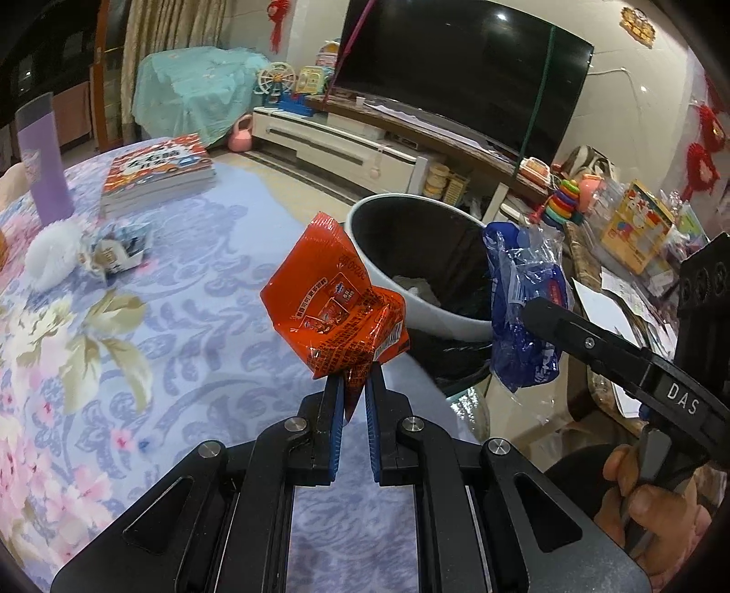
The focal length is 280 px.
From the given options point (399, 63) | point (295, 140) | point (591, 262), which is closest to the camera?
point (591, 262)

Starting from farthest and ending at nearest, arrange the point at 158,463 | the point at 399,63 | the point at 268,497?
1. the point at 399,63
2. the point at 158,463
3. the point at 268,497

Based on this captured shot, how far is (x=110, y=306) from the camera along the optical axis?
16.3 cm

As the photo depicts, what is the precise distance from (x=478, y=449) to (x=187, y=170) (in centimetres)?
38.2

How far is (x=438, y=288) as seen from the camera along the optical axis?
382 millimetres

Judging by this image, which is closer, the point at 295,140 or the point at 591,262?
the point at 591,262

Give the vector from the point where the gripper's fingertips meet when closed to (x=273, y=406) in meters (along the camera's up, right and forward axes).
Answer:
(-0.028, -0.046, 0.024)

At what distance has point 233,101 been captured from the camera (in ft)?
4.331

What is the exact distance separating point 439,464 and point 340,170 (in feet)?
4.708

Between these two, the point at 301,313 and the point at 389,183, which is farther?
the point at 389,183

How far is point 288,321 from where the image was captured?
117 millimetres

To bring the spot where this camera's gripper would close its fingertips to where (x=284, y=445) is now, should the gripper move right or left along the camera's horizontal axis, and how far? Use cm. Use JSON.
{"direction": "left", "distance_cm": 1.8}

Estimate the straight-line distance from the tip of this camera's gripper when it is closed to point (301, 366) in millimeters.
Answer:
55

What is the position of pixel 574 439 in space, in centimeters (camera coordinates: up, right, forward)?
(-25.1, 40.3, 34.2)

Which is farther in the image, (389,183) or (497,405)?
(389,183)

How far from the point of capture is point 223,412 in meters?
0.145

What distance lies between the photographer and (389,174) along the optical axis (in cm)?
117.9

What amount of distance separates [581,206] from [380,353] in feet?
3.665

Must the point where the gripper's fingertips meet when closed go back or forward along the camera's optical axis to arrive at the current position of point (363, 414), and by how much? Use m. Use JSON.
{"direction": "forward", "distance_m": 0.029}

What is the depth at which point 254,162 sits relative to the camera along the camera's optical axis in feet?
4.976

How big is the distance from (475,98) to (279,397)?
4.373 ft

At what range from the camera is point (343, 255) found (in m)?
0.117

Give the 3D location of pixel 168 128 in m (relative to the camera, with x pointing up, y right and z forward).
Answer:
(1.050, -1.118, 1.211)

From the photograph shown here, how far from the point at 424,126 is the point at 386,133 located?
8.86 inches

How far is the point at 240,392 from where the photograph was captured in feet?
0.510

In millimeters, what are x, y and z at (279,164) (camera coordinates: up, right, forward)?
(809, -427, 1507)

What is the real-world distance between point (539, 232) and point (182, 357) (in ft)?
0.772
